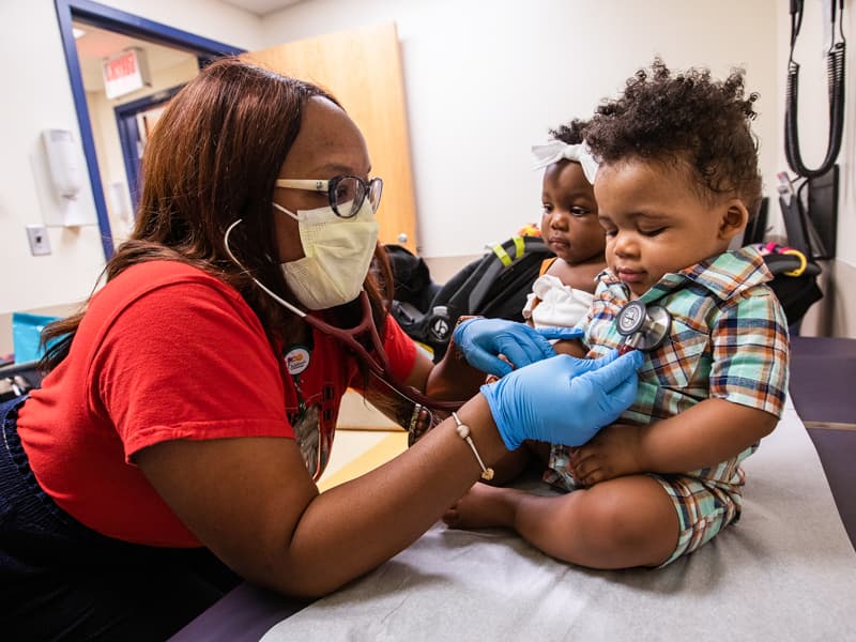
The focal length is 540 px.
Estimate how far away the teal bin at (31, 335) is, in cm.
198.8
